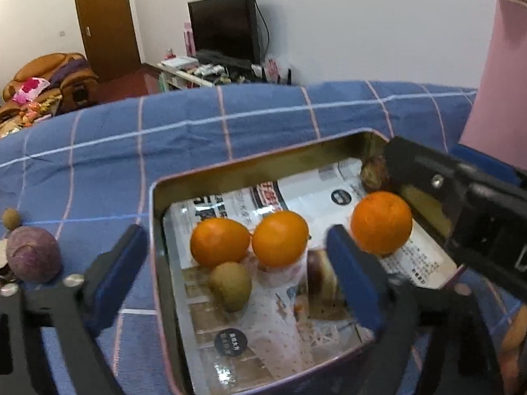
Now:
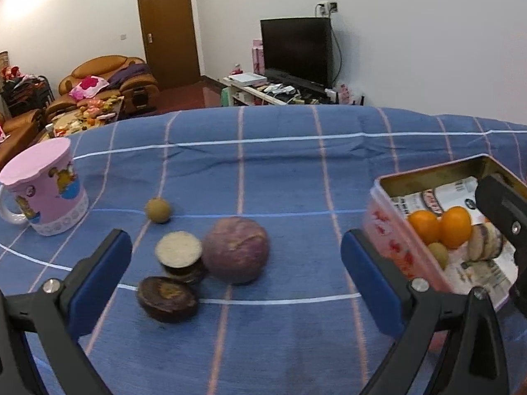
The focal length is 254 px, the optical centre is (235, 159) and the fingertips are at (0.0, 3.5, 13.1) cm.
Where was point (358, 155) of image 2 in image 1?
[177, 148]
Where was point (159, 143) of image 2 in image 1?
[20, 157]
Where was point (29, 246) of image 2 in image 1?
out of view
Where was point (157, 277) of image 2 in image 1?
out of view
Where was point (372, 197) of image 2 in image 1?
[151, 201]
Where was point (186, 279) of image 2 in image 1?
[8, 278]
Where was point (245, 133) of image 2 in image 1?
[76, 138]
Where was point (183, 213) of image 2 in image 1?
[30, 220]
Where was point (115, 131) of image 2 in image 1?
out of view
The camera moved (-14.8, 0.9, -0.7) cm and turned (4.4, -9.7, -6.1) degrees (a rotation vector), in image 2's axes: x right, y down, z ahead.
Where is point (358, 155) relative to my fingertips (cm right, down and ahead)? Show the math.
Match in image 1: (177, 148)
Lens distortion: too large to triangulate
Depth ≈ 25.5 cm
Right of the camera ≈ 13.5 cm
Down from the camera ≈ -0.4 cm
From the fingertips = (right, down, depth) - fingertips = (13.5, -0.4, 25.5) - (0.0, 3.5, 13.1) = (13.5, -3.9, 12.4) cm
Is that point where the fingertips would close? no
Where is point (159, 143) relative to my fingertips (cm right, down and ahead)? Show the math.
Match in image 1: (20, 157)
Lens distortion: too large to triangulate
Depth ≈ 30.3 cm
Right of the camera ≈ -9.4 cm
Down from the camera ≈ -2.0 cm
From the fingertips = (right, down, depth) - fingertips = (-9.4, -2.0, 30.3) - (0.0, 3.5, 13.1) = (-9.4, -5.5, 17.2) cm
Is that point where the fingertips would close? no
